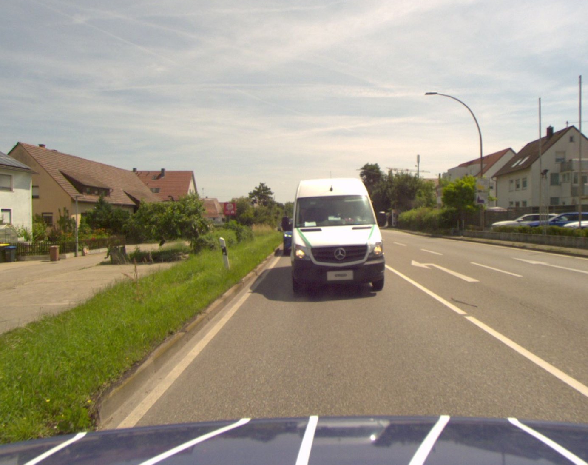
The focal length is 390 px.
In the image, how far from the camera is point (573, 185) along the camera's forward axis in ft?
134

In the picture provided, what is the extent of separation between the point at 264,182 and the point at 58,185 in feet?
106

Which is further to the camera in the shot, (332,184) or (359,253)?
(332,184)

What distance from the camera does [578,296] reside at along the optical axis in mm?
7235

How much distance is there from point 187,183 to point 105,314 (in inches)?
2776

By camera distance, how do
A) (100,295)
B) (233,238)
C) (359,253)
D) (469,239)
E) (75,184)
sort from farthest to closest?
(75,184), (233,238), (469,239), (100,295), (359,253)

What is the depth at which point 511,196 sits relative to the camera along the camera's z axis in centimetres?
4968

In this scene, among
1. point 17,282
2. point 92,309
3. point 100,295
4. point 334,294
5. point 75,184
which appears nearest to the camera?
point 334,294

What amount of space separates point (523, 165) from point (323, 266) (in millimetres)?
47877

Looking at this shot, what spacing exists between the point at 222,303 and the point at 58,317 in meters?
4.83

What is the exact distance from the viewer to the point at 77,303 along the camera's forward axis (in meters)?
11.3

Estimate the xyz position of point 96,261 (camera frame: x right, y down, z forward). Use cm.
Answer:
(-1192, 176, 2439)

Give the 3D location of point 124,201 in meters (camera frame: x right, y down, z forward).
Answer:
(-21.57, -4.06, 50.92)

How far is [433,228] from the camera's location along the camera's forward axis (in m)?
34.7

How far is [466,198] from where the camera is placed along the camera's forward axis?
27.9 meters

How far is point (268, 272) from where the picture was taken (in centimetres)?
1260

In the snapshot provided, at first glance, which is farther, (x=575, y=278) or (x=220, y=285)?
(x=575, y=278)

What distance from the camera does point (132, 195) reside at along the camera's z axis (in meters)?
54.7

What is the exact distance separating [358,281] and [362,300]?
64cm

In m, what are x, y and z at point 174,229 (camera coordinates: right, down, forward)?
(-6.63, -0.17, 22.14)

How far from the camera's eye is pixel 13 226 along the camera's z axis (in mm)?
31529

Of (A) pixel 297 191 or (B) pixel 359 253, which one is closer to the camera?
(B) pixel 359 253

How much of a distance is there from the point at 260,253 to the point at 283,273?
469cm
